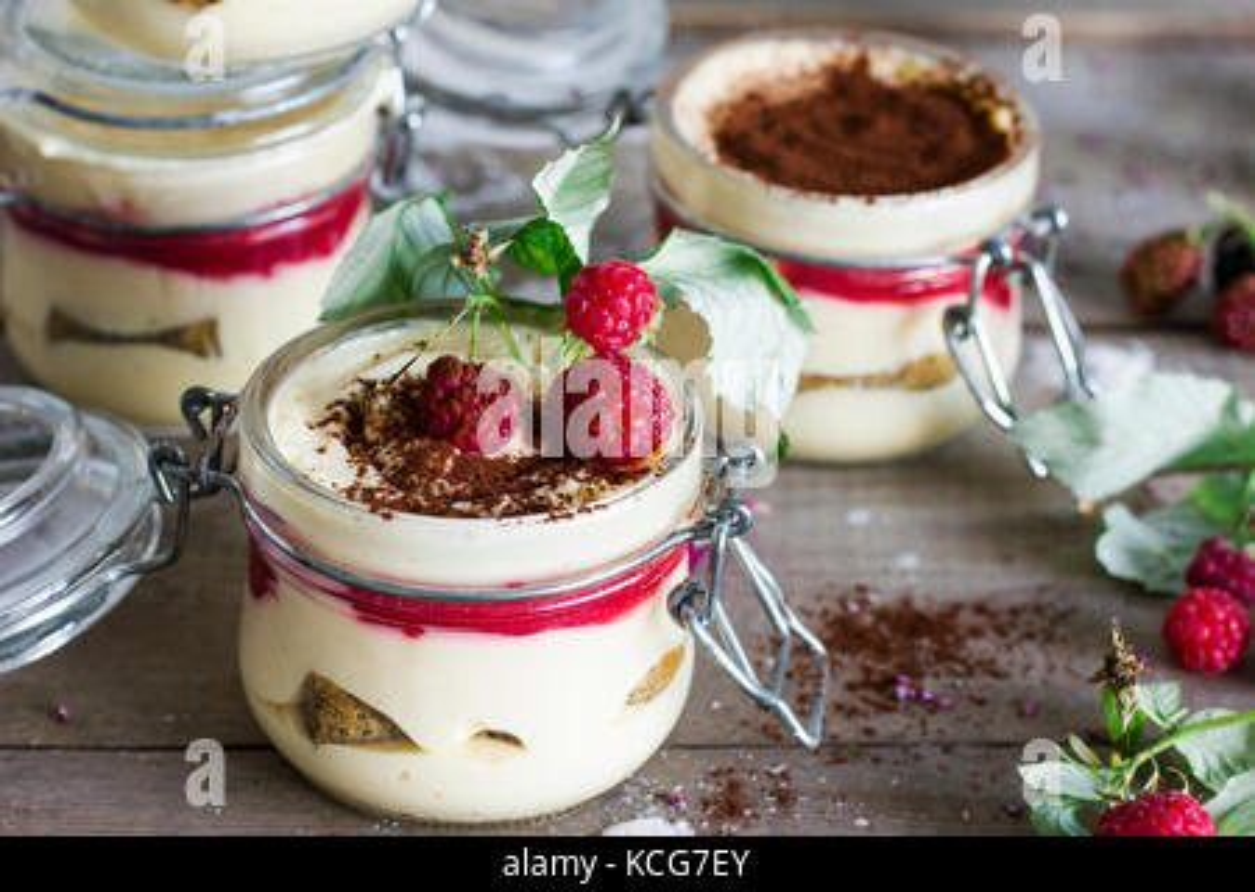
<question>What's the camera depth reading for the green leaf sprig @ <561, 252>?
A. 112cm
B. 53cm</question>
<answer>B</answer>
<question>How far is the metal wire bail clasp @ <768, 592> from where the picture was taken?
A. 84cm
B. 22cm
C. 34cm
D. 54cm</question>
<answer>D</answer>
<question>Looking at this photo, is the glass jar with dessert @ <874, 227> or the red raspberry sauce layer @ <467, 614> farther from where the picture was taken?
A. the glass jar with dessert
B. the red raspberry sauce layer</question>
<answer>A</answer>
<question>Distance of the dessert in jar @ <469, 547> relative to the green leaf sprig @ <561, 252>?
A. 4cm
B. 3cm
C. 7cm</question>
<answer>C</answer>
